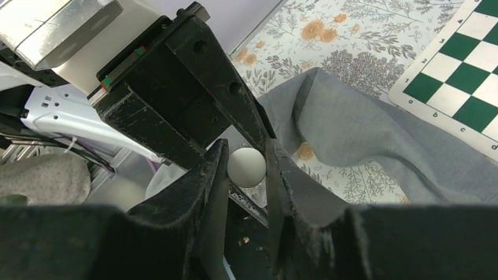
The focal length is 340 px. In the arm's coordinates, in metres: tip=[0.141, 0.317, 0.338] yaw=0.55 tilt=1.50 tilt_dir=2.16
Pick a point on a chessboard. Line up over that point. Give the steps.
Chessboard: at (489, 83)
Where the gripper would land: (424, 263)
Offset right in the picture ~ 0.131 m
Offset up in the picture ~ 0.188 m
Picture right, in the arm's axes = (cos(yaw), sin(yaw)) = (cos(0.55), sin(0.55)) = (0.853, 0.523)
Picture up, in the arm's axes = (-sin(yaw), cos(yaw)) = (-0.523, 0.853)
Move = offset right * picture right + offset up * picture up = 0.131 * (0.853, 0.523) + 0.188 * (-0.523, 0.853) = (0.013, 0.229) m
Goal = tip + move = (0.141, 0.317) + (0.013, 0.229) = (0.154, 0.546) m
Distance to move = sqrt(0.013**2 + 0.229**2) = 0.229 m
Already lined up (within 0.02 m)? 0.229 >= 0.02, so no
